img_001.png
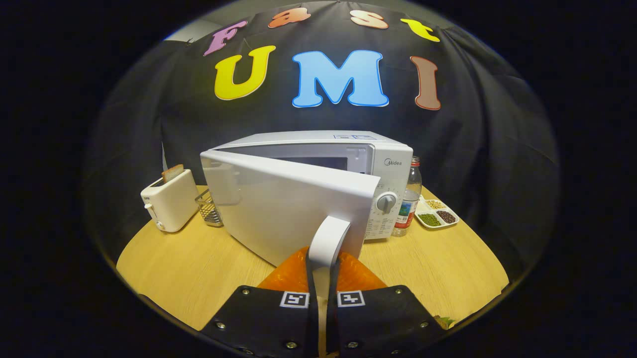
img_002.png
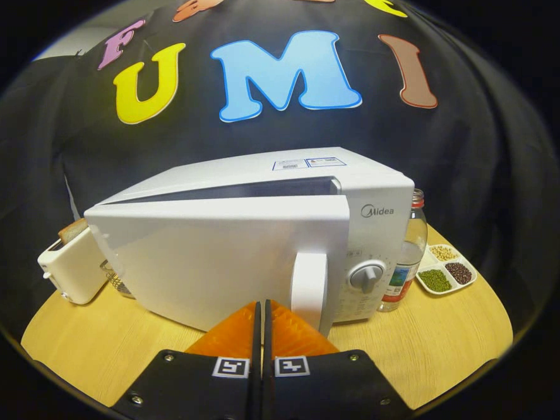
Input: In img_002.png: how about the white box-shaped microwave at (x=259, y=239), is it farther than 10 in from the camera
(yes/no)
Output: No
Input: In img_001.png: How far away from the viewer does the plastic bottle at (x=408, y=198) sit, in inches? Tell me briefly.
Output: 12.1 in, roughly.
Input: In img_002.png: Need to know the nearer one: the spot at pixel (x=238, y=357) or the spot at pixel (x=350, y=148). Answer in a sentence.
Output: Pretty sure it's the spot at pixel (x=238, y=357).
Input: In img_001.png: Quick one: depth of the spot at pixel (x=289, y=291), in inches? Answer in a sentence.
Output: It's 2.9 in away.
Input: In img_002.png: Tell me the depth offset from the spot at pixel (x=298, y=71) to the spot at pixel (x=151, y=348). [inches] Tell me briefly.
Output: Approximately -7.3 in.
